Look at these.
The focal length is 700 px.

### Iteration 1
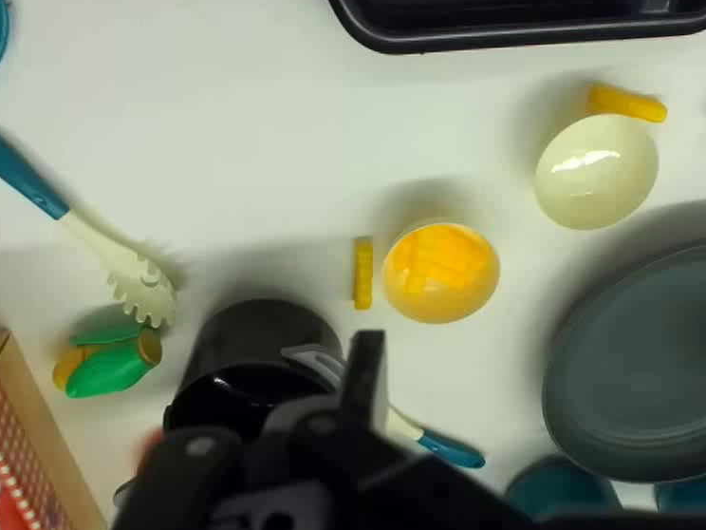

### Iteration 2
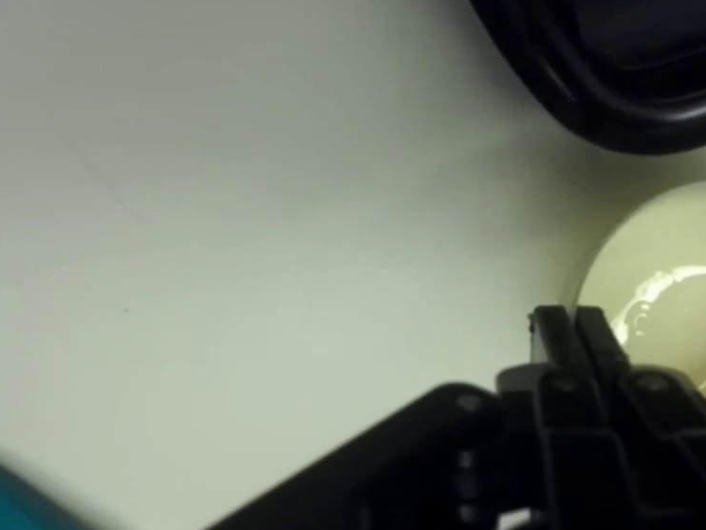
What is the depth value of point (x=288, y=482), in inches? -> About 4.0 inches.
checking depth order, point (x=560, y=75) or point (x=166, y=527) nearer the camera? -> Point (x=560, y=75).
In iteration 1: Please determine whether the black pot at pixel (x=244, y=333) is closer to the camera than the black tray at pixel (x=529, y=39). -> Nope.
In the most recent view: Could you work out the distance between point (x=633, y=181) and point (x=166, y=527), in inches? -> About 7.9 inches.
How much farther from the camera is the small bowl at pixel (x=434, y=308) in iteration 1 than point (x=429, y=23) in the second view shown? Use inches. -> 12.5 inches.
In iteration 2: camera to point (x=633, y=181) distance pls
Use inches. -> About 7.5 inches.
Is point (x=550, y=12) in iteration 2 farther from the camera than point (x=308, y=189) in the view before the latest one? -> Nope.
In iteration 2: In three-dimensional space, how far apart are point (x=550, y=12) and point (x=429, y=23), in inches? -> About 1.7 inches.
